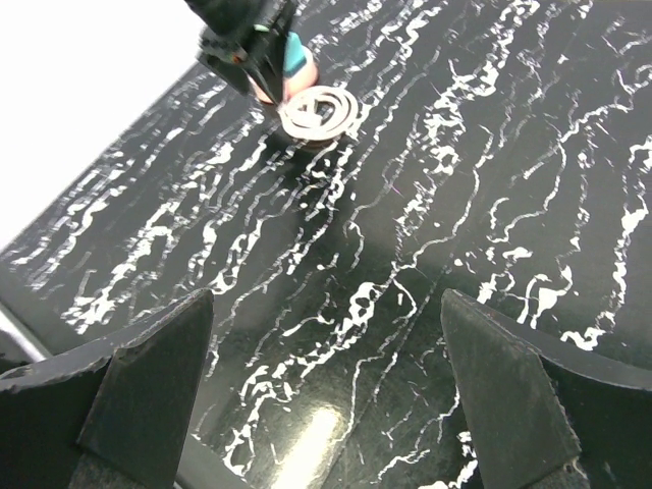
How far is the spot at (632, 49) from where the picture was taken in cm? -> 45.9 cm.
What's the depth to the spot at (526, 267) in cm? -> 35.4 cm.
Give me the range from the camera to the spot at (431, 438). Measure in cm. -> 30.3 cm.
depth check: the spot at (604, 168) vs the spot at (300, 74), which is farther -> The spot at (300, 74).
